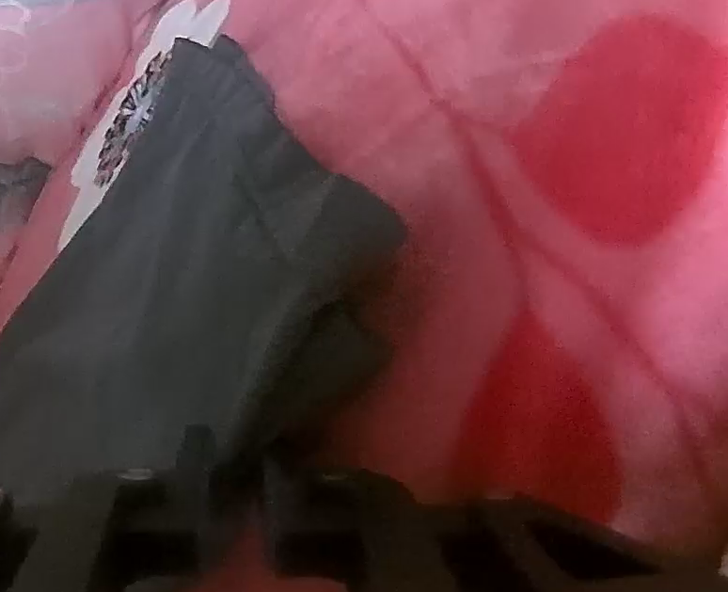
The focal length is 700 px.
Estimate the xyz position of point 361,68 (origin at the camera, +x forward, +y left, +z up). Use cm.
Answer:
(22.9, -0.1, 7.6)

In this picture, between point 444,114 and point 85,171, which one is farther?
point 85,171

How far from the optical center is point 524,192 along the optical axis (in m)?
0.144

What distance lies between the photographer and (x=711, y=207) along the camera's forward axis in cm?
11.0

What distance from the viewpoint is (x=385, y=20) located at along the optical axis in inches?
9.11

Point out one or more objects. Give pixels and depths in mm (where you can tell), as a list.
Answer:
- sheet (593, 75): 141 mm
- garment (180, 281)

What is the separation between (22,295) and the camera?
1.876ft

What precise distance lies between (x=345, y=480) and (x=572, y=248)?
0.062 m

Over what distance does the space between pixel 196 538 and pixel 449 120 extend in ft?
0.411

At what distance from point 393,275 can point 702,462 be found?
83 mm

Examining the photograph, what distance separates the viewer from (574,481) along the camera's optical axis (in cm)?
11.0

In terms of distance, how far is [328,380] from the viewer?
5.56 inches

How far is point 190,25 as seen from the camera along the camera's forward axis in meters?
0.522

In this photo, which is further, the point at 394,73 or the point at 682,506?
the point at 394,73

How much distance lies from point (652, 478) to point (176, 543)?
71 mm

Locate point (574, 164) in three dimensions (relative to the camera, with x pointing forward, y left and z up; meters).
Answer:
(0.136, -0.043, 0.026)

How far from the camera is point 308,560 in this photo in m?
0.088

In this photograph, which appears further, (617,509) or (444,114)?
(444,114)
